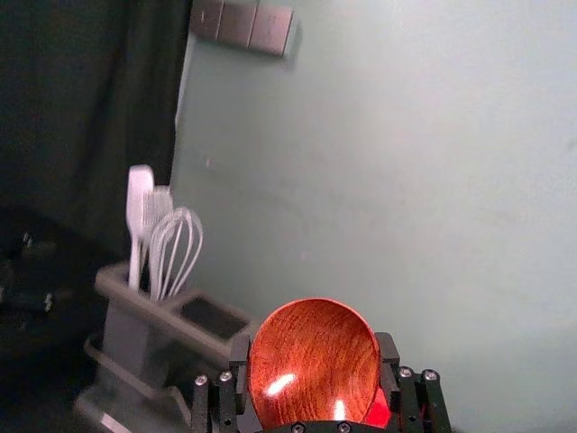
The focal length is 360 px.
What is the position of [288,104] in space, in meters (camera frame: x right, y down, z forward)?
(0.000, -0.260, 0.814)

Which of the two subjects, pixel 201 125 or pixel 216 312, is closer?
pixel 216 312

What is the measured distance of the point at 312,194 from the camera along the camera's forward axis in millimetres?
835

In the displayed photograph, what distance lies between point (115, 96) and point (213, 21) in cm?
28.7

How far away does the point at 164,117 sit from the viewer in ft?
2.963

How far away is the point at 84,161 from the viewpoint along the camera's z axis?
0.830m

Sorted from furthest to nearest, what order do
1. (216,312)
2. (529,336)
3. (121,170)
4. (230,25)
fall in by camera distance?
(121,170)
(230,25)
(529,336)
(216,312)

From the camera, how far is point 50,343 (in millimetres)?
457

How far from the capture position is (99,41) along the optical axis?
0.754 meters

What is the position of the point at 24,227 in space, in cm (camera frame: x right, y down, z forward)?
(-54.4, 2.2, 72.6)

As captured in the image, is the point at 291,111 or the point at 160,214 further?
the point at 291,111

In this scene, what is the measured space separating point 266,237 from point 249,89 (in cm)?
36.3

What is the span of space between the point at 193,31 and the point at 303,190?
46.9 cm

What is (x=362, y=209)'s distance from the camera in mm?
796

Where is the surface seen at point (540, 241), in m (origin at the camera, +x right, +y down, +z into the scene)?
(0.486, 0.046, 0.677)

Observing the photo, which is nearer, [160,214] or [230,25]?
[160,214]

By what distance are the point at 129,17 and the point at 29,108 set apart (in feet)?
0.949

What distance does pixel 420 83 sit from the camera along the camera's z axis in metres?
0.702

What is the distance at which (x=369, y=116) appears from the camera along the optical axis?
75.2 cm

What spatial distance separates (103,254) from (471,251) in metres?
0.761

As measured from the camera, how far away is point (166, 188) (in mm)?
991

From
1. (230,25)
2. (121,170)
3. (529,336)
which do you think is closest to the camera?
(529,336)

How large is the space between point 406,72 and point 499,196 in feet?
1.001
